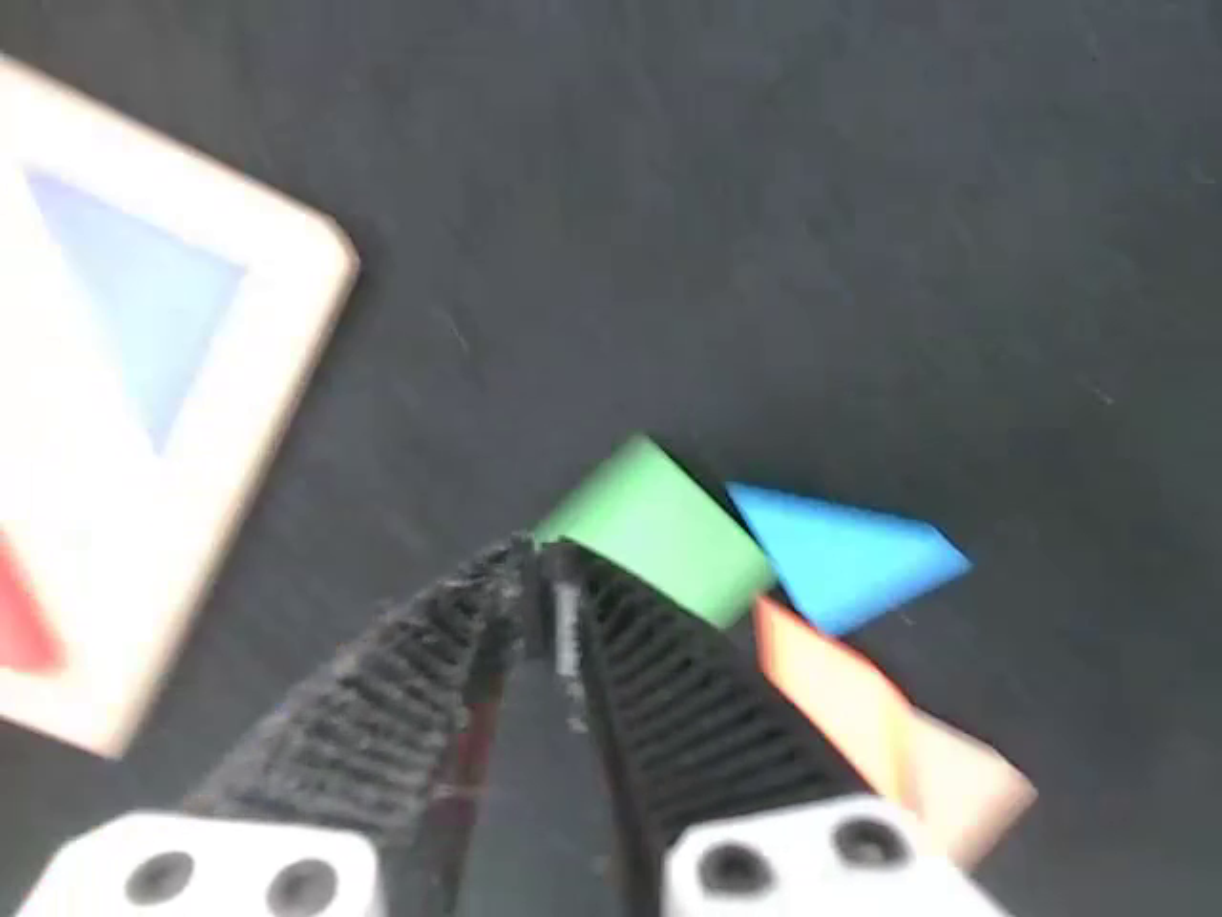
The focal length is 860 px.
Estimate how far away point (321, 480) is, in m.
0.178
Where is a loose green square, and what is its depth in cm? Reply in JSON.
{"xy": [659, 526], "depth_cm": 17.6}
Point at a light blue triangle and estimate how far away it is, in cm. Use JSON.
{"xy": [841, 554], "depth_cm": 18.3}
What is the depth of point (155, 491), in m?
0.175
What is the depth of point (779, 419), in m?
0.186
